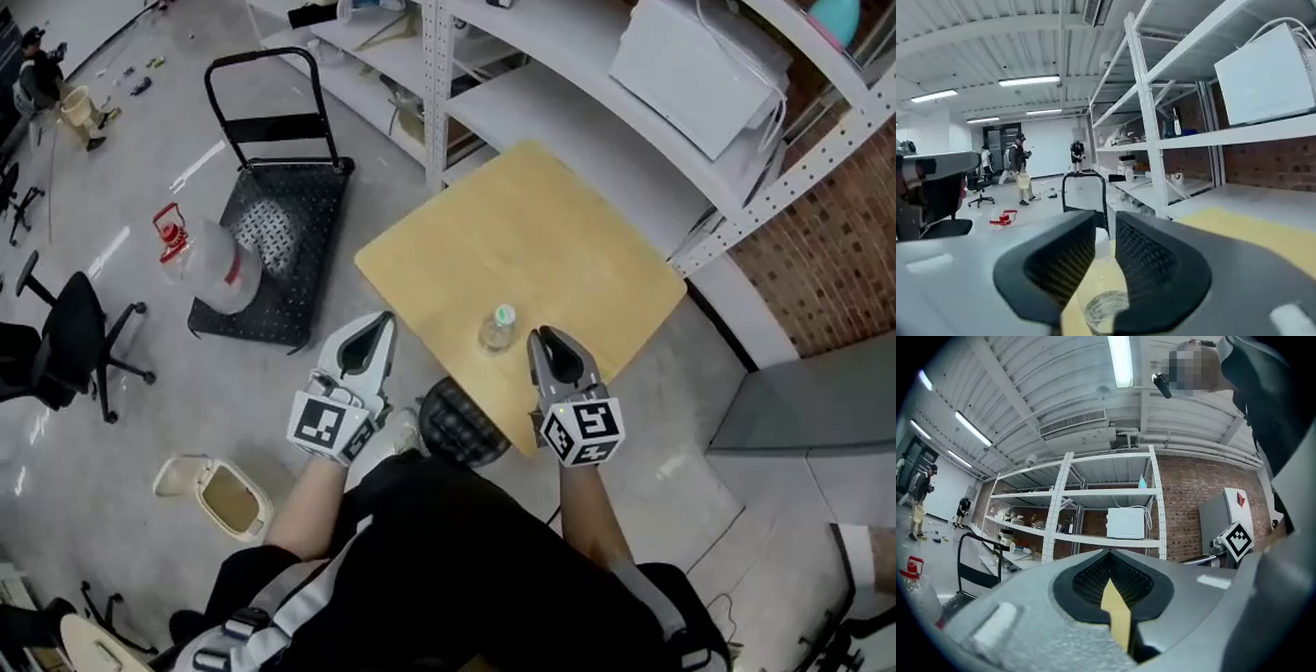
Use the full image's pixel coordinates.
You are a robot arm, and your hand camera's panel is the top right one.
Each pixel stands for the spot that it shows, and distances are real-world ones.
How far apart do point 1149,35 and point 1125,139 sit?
1000mm

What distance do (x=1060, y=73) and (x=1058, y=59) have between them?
0.982ft

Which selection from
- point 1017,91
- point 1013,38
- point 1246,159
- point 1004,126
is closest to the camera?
point 1246,159

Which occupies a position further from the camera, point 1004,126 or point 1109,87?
point 1004,126

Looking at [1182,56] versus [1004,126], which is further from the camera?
[1004,126]

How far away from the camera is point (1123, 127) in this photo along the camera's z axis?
8.462 feet

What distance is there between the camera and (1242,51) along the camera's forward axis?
0.34 meters

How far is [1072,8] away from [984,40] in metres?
1.48

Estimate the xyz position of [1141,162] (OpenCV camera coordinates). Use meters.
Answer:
(0.554, -0.077, 2.554)

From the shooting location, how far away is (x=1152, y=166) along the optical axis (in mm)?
1054

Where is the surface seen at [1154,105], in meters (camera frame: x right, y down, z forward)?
(0.304, -0.378, 0.942)

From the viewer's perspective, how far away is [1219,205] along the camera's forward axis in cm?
86.3

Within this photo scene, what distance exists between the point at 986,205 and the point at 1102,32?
4.45 m

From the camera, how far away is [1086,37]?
2143 millimetres

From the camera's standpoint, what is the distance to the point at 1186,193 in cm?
120.6

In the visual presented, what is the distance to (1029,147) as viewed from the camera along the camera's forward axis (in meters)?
5.02

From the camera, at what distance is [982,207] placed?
11.058ft
